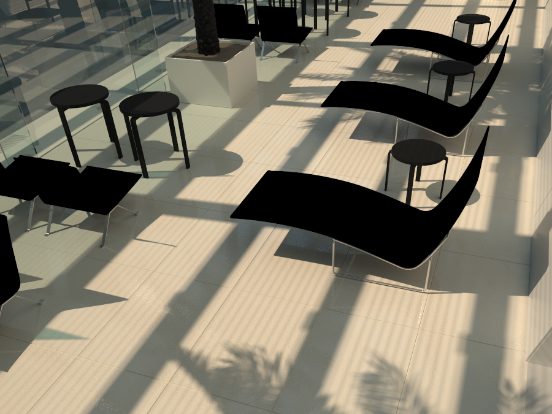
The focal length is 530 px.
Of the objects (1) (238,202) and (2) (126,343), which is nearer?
(2) (126,343)

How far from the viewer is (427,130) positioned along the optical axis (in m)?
7.31

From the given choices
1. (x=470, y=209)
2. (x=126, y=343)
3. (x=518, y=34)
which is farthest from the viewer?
(x=518, y=34)

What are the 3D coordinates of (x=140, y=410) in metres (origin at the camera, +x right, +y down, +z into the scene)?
(-0.96, 1.42, 3.61)

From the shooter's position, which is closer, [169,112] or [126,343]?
[126,343]

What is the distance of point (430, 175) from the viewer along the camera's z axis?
6.28 meters

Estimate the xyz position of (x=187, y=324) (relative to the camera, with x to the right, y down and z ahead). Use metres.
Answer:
(-0.73, 0.96, 4.35)

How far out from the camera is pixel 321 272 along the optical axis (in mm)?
4849

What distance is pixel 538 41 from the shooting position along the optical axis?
1029cm

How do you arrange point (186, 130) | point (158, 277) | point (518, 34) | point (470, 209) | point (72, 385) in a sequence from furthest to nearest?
point (518, 34) > point (186, 130) > point (470, 209) > point (158, 277) > point (72, 385)

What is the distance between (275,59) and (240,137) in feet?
10.6

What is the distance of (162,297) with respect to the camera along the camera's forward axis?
4.66 meters

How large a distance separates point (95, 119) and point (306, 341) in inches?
212

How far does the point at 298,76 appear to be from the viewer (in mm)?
9282

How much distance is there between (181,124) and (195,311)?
269cm

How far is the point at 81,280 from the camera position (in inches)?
194

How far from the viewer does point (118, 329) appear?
433cm

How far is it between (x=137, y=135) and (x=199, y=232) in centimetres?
150

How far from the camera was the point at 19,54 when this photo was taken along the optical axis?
6739 mm

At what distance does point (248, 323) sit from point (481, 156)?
7.31 ft

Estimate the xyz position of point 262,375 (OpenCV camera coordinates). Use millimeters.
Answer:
(-105, 1238, 3830)

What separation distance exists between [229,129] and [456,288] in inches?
164

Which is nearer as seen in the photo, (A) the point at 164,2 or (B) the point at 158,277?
(B) the point at 158,277
